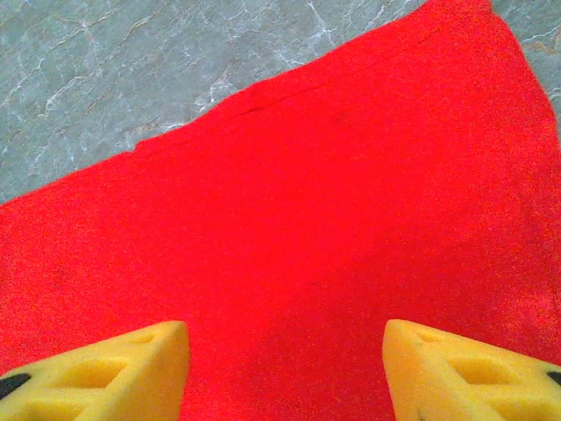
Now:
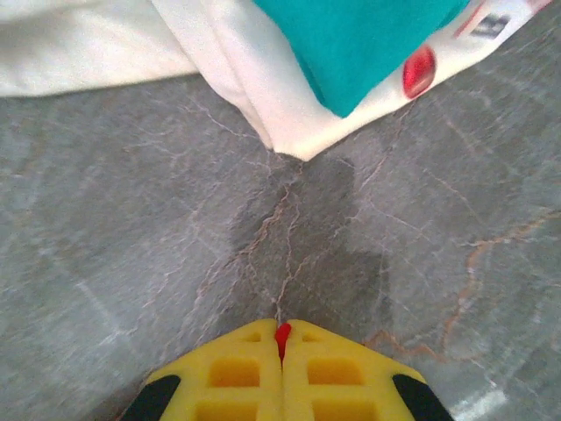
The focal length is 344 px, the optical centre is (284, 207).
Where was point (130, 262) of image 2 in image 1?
out of view
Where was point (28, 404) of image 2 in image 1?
[259, 70]
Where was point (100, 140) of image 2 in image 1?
out of view
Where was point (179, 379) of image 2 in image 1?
on the gripper
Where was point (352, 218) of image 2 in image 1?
out of view
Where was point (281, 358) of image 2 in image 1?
on the gripper
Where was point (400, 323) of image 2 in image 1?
[522, 25]
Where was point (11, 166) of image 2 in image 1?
out of view
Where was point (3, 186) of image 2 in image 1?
out of view
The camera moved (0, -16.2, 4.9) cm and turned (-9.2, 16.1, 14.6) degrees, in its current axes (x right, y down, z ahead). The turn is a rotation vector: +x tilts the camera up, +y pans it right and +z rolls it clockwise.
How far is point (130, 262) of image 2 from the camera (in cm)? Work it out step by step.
Same point in image 1: out of view, so can't triangulate
Estimated depth ≈ 11.2 cm
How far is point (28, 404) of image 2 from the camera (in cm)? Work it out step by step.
Same point in image 1: (259, 70)
Lens distortion: small
With the camera's turn undone = (259, 70) rotated by (9.2, -16.1, -14.6) degrees = (102, 13)
Parallax in y = 13 − 404 = -391 px
Pixels from centre = 13 − 207 = -194 px
Depth = (focal length × move down − pixels from centre × move ahead) ÷ parallax = (344 × (-16.2) − (-194) × 4.9) ÷ (-391) = (-5572.8 − (-950.6)) ÷ (-391) = -4622.2 ÷ (-391) = 11.8 cm
